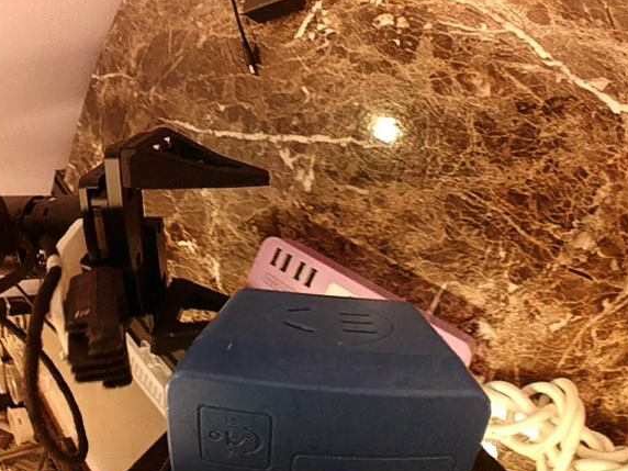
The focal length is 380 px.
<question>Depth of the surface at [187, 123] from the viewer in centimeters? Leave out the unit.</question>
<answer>36.1</answer>
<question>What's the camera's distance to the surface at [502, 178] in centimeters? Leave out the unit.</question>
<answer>20.6</answer>
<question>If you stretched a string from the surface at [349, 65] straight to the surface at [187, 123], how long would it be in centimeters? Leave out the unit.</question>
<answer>18.7</answer>
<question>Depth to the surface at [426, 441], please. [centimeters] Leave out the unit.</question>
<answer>6.0</answer>
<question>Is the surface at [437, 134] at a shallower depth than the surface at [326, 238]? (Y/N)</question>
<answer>Y.</answer>
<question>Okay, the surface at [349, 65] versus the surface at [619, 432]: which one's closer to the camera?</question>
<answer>surface at [619, 432]</answer>
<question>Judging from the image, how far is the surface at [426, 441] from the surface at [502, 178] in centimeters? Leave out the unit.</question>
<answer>18.7</answer>
